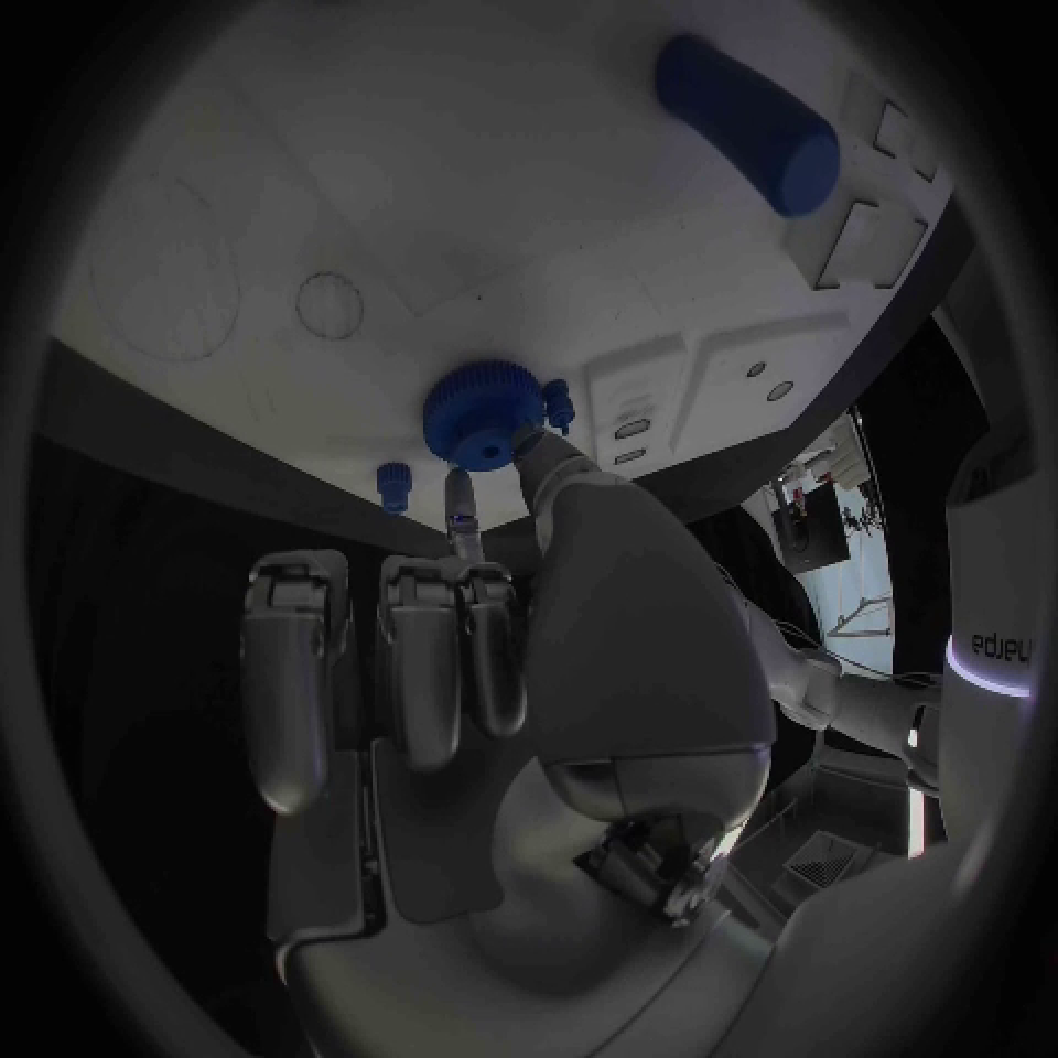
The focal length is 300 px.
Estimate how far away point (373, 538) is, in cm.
28.5
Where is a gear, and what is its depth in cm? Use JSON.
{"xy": [483, 413], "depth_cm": 12.6}
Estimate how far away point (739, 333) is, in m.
0.12
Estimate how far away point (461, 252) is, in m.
0.06
